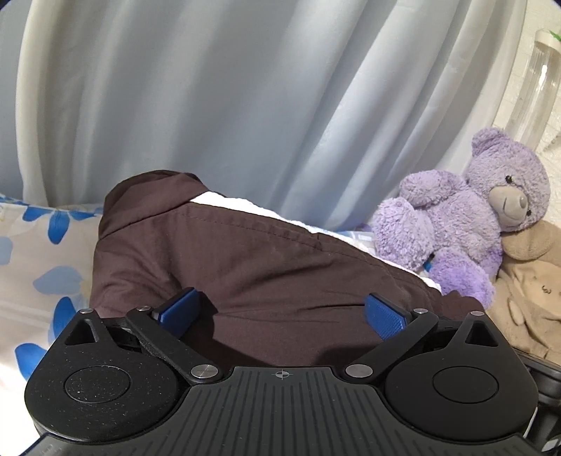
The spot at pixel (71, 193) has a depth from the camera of 29.0 centimeters.
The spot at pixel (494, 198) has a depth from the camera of 34.0 centimeters.
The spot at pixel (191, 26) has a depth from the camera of 22.4 centimeters.
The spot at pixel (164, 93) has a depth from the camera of 27.2 centimeters.
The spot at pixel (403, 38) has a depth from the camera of 30.6 centimeters.
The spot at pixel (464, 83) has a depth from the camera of 39.4 centimeters.
